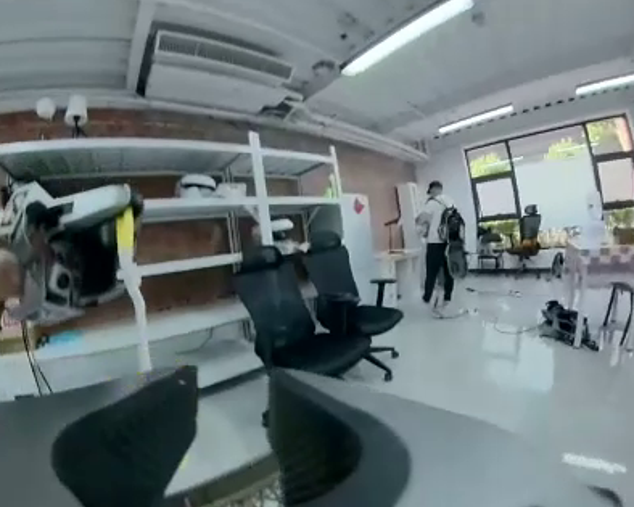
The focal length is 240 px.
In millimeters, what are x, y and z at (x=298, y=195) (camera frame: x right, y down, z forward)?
(-216, -736, 3079)

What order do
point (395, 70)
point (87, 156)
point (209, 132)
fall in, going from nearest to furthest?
point (87, 156) → point (209, 132) → point (395, 70)

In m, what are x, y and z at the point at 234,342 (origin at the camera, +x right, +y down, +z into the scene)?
(-0.771, 0.880, 2.201)

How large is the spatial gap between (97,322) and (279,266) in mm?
1618

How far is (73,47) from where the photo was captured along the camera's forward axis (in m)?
0.933

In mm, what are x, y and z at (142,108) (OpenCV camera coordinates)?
(-1557, -1427, 1691)

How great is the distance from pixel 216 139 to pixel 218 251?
1.232 meters

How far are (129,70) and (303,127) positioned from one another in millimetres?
2156

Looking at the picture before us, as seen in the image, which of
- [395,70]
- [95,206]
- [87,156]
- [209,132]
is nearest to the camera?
[95,206]

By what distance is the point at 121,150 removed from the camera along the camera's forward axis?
1198 millimetres

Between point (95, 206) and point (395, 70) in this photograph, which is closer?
point (95, 206)

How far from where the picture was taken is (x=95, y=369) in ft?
4.306

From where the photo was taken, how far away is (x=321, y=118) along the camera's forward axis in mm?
2886

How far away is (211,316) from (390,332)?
1.975 metres

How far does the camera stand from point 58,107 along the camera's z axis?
3.695ft

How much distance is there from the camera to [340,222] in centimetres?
268.7

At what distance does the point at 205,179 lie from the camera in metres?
1.660

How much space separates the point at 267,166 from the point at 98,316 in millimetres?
2177

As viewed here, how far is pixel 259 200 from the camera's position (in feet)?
6.163

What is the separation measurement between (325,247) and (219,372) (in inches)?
54.66

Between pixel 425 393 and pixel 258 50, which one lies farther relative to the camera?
pixel 258 50

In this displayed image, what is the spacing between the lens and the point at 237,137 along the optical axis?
8.153 feet

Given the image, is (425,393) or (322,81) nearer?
(425,393)
